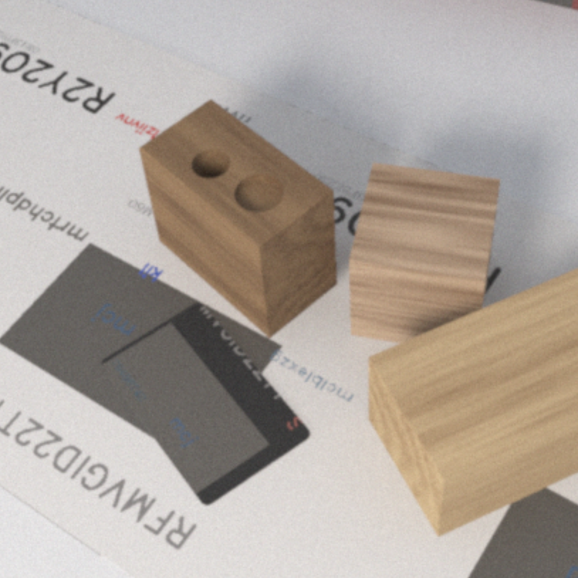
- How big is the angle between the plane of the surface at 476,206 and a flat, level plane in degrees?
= 0
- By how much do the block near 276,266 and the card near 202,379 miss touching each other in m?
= 0.010
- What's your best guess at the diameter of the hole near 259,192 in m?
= 0.021
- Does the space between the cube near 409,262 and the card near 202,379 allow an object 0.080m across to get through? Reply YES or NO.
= NO
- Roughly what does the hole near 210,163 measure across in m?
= 0.017
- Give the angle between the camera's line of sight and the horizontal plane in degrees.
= 54
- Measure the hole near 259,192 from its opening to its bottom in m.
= 0.005
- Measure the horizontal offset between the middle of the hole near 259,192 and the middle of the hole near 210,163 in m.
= 0.027
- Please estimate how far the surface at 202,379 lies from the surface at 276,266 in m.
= 0.063
